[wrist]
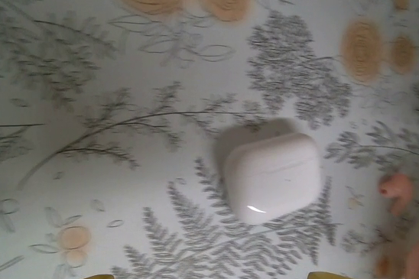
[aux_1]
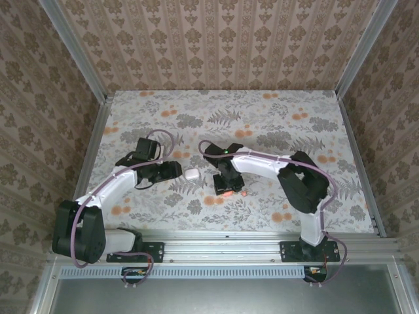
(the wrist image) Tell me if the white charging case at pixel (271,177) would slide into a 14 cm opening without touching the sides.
yes
